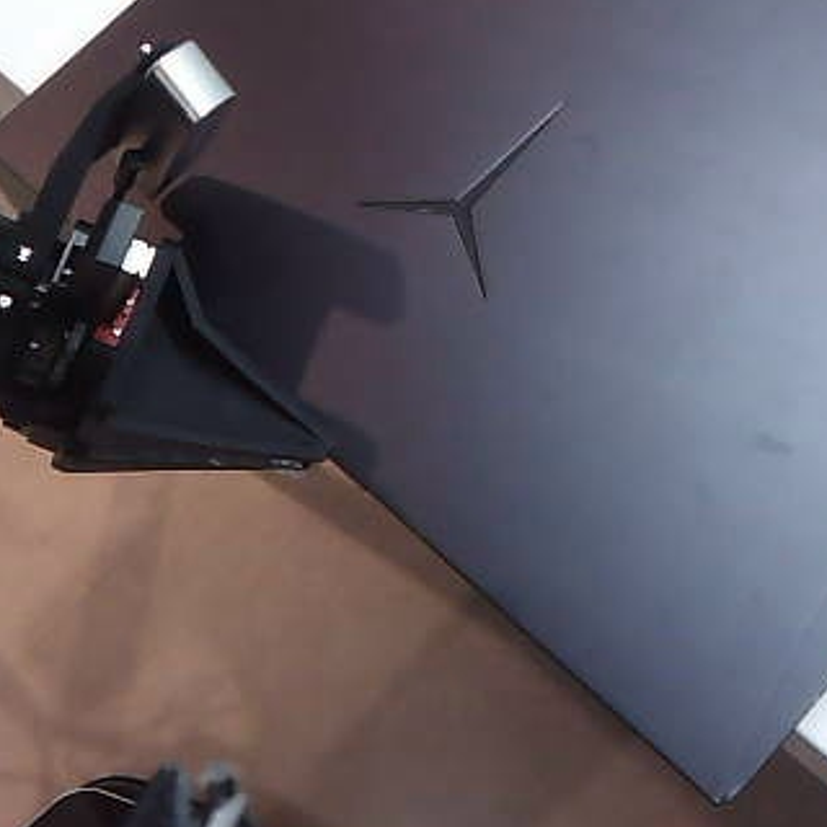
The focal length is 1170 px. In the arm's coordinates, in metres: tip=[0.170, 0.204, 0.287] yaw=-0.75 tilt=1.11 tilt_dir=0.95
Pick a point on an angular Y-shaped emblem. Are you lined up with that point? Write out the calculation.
Angular Y-shaped emblem: pixel (466, 205)
Spot straight below the gripper: below the image
Gap right in the image ≈ 0.005 m
Gap up in the image ≈ 0.225 m
Image right, in the arm's axes = (cos(yaw), sin(yaw)) = (cos(-0.75), sin(-0.75)) = (0.732, -0.682)
Image up, in the arm's axes = (-sin(yaw), cos(yaw)) = (0.682, 0.732)
Move = gap right * image right + gap up * image up = 0.005 * (0.732, -0.682) + 0.225 * (0.682, 0.732) = (0.157, 0.161) m
Target = tip + move = (0.170, 0.204) + (0.157, 0.161) = (0.327, 0.365) m
Distance to move = sqrt(0.157^2 + 0.161^2) = 0.225 m
Lined up (within 0.02 m)? 0.225 >= 0.02, so no
